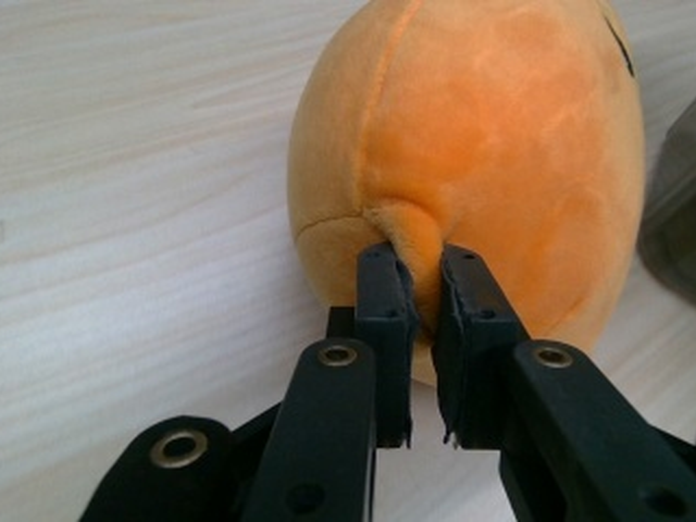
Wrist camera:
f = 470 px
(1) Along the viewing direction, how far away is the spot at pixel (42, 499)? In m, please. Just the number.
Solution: 0.153
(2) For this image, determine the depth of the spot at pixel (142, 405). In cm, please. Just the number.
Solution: 16.9
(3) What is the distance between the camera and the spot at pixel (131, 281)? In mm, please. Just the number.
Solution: 189
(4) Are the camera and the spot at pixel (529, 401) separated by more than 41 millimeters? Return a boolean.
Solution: true
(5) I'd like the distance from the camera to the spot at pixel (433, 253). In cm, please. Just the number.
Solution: 9.2
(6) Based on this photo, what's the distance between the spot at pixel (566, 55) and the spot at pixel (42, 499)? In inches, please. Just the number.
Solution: 7.6
